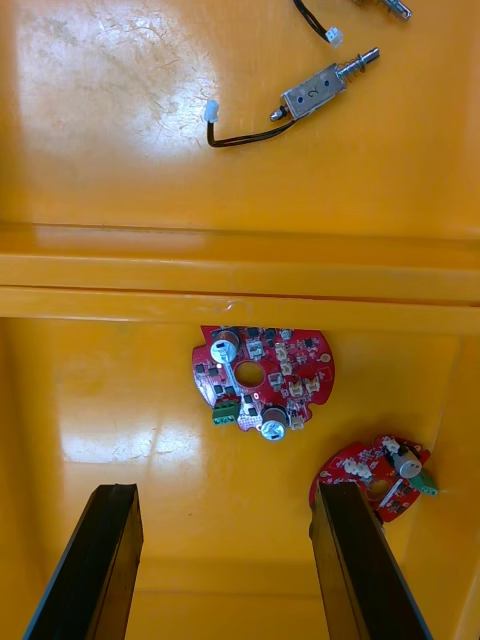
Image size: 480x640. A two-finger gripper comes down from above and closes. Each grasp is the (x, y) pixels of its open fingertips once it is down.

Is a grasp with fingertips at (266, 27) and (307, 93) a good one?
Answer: No

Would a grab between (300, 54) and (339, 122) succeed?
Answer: Yes

